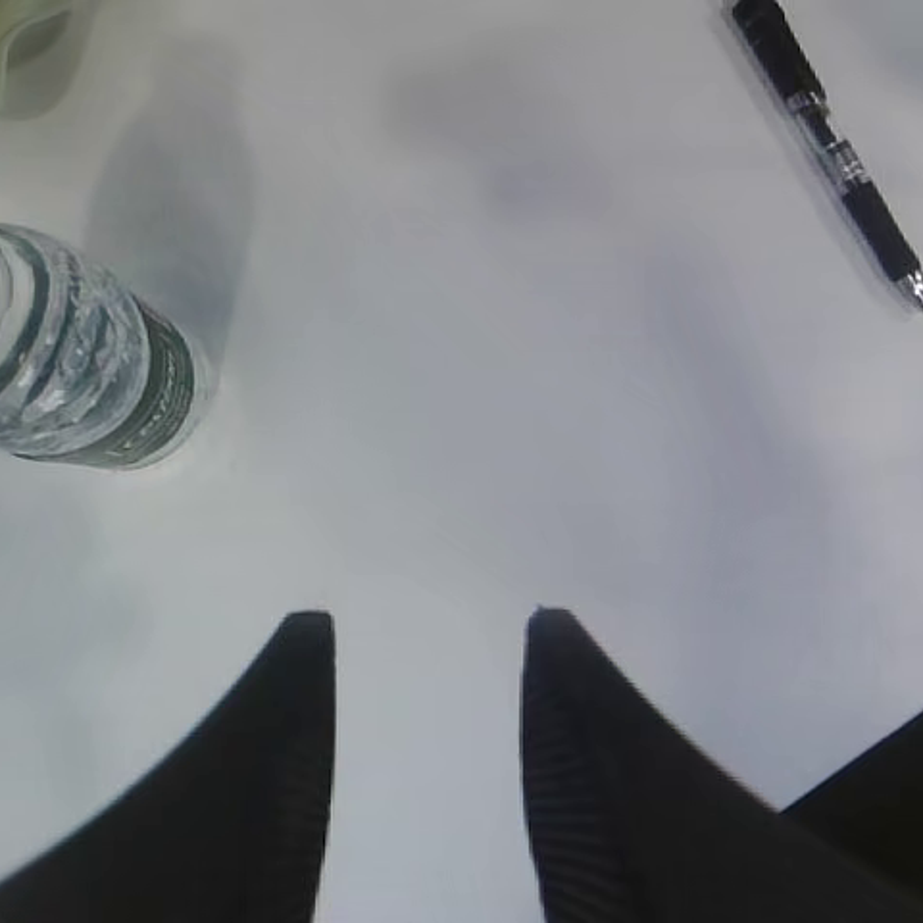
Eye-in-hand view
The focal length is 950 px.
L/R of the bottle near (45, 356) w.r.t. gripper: Left
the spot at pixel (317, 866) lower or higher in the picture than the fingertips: Lower
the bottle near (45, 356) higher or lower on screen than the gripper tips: Higher
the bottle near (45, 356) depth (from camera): 24.2 centimetres
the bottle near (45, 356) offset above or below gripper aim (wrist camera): Up 0.3 centimetres
